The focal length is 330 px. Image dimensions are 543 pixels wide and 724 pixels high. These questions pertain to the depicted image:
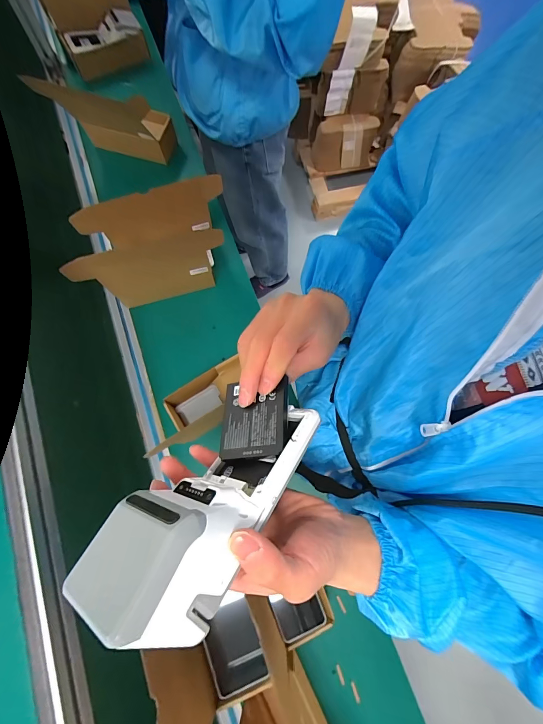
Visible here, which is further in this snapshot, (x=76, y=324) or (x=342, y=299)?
(x=76, y=324)

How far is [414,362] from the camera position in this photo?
29.8 centimetres

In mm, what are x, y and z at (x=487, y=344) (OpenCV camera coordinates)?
(162, -13, 247)

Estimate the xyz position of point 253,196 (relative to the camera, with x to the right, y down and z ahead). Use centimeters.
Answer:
(-5.6, -51.4, 102.1)

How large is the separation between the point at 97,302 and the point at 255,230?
649 mm

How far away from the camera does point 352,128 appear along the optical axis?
1.637m

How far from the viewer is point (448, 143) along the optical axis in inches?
9.42

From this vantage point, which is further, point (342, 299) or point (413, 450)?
point (342, 299)

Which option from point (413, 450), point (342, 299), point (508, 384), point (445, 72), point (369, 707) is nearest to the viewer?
point (508, 384)

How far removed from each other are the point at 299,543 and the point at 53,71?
4.817ft

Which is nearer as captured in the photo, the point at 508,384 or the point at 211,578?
the point at 211,578

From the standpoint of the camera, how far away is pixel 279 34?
53.7cm

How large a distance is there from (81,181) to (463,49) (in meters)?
1.934

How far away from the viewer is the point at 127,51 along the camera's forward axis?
3.293 feet

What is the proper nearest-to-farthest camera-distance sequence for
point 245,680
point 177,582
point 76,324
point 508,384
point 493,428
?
point 177,582 < point 493,428 < point 508,384 < point 245,680 < point 76,324

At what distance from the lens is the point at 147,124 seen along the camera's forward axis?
34.98 inches

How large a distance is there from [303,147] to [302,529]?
82.89 inches

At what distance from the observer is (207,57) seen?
670 millimetres

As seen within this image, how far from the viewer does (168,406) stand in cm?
66.6

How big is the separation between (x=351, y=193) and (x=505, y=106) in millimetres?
1745

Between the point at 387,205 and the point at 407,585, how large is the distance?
38.7cm

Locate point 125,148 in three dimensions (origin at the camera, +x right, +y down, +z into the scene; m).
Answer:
(-0.403, -0.590, 0.906)

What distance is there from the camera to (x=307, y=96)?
161.4cm
